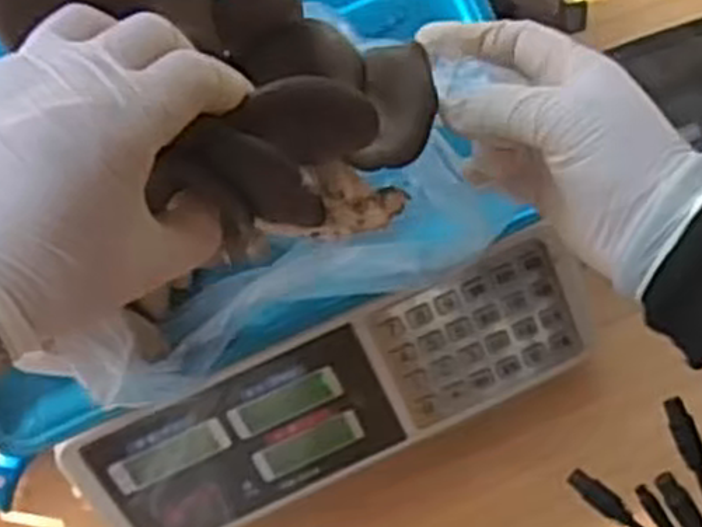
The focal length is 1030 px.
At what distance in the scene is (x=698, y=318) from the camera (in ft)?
1.300

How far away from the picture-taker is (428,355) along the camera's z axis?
24.30 inches

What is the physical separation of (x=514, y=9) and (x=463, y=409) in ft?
0.825

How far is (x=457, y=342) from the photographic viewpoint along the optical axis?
2.025 feet

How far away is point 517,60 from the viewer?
1.536 ft

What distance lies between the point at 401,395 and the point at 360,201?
0.657 ft

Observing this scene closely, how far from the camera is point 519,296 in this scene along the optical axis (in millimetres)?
615

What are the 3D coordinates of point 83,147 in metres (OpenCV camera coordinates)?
(-0.086, -0.037, 0.365)

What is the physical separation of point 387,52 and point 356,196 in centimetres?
6.2

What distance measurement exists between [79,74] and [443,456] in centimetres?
38.2

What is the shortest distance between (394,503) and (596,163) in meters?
0.337

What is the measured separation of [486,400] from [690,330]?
9.78 inches

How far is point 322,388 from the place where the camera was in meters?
0.616

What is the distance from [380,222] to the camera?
45.9cm

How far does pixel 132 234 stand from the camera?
1.276 feet

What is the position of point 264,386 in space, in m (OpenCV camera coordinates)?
(-0.049, 0.072, 0.611)

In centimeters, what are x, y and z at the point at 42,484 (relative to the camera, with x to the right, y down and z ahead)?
(-19.6, 14.5, 69.4)

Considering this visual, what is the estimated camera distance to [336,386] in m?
0.615
